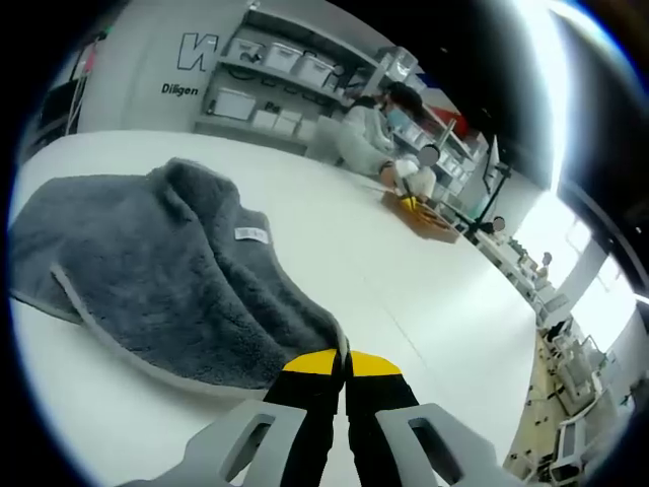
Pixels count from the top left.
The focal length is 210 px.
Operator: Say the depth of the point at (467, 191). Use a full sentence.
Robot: The z-distance from the camera to the point at (467, 191) is 190.5 inches.
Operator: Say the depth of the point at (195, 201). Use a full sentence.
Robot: The z-distance from the camera to the point at (195, 201) is 9.1 inches.
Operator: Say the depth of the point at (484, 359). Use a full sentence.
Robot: The z-distance from the camera to the point at (484, 359) is 11.7 inches.
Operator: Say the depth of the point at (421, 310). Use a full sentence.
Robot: The z-distance from the camera to the point at (421, 310) is 13.5 inches.
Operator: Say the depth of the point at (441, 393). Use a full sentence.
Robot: The z-distance from the camera to the point at (441, 393) is 8.2 inches.
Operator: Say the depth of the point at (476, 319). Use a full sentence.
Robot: The z-distance from the camera to the point at (476, 319) is 16.2 inches.
